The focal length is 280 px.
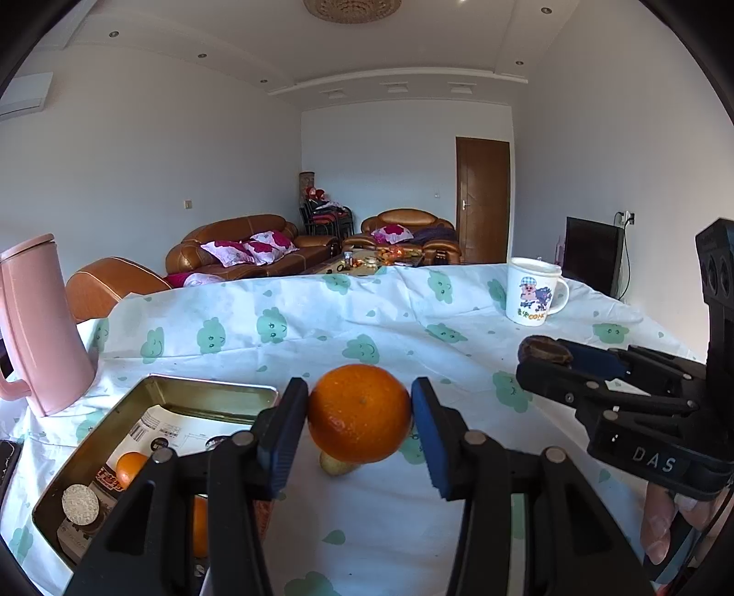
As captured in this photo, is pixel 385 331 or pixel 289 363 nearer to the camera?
pixel 289 363

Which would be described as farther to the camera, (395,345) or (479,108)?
(479,108)

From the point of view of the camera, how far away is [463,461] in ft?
0.23

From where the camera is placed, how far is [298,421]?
0.322 ft

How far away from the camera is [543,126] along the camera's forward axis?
7.554 feet

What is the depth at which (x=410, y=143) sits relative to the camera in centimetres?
382.1

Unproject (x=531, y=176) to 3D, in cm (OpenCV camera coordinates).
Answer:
(235.9, -188.2, 298.7)

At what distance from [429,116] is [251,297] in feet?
15.19

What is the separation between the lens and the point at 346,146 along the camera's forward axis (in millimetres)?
4093

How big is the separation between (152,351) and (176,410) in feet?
0.52

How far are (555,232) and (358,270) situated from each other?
236.2 centimetres

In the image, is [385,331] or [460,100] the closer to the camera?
[385,331]

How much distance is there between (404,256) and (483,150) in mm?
2897

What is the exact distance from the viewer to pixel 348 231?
172.67 inches

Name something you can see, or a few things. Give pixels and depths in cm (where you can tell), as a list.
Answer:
- tablecloth (413, 321): 43.4 cm
- orange (359, 412): 10.6 cm
- open tin (92, 449)

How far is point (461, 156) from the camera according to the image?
12.097 ft

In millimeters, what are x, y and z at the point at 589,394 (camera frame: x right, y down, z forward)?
(104, 36, 91)

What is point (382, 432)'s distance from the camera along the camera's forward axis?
0.346 ft
